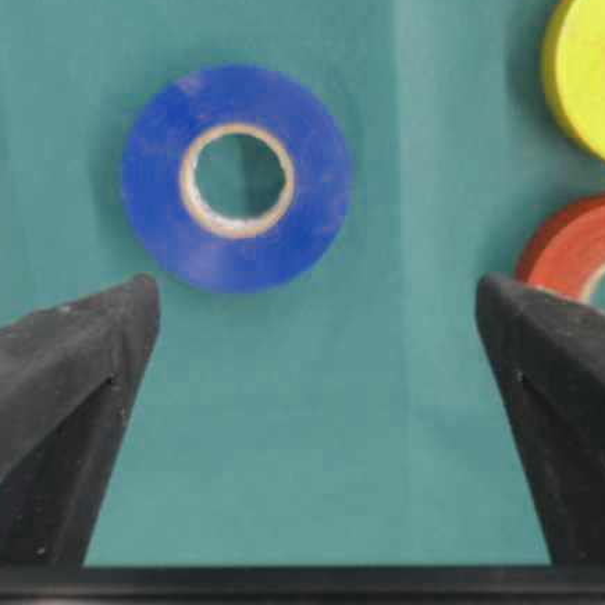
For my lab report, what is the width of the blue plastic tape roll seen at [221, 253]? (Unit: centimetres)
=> 7.5
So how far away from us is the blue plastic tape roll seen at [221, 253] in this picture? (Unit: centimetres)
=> 29.6
